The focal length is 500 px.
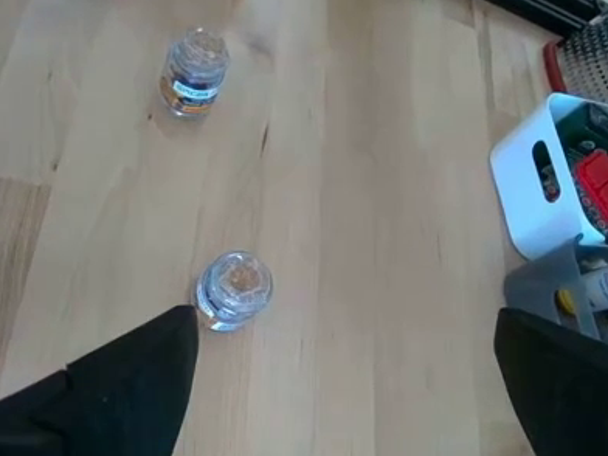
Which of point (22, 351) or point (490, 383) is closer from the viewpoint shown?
point (22, 351)

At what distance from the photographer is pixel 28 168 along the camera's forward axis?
0.317 metres

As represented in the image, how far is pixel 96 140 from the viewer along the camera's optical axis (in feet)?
1.127

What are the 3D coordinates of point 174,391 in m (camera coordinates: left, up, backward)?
(0.024, -0.030, -0.090)

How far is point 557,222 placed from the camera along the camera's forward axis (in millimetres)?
425

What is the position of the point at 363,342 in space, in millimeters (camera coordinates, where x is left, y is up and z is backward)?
(-44, -84, -369)

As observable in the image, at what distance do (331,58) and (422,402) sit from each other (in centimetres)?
30.8

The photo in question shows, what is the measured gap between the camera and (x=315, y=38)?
46.7 centimetres

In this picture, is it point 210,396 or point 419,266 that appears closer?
point 210,396

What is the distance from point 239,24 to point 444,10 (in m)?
0.260

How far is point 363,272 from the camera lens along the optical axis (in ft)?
1.288

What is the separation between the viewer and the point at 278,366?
33.5 centimetres

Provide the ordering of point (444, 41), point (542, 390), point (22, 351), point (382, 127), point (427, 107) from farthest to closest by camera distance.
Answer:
point (444, 41) → point (427, 107) → point (382, 127) → point (22, 351) → point (542, 390)

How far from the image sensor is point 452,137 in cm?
49.4

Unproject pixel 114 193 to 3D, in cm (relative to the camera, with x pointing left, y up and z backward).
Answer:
(12.6, 2.3, -33.4)

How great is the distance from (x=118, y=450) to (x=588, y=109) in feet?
1.647

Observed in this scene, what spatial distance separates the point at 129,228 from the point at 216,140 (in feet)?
0.320

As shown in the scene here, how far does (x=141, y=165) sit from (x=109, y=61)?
0.086 m

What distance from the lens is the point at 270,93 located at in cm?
42.0

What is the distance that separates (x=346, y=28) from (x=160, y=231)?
0.925 ft

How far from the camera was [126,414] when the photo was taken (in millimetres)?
72

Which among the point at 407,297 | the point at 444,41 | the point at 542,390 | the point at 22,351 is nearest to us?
the point at 542,390

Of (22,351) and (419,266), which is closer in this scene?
(22,351)
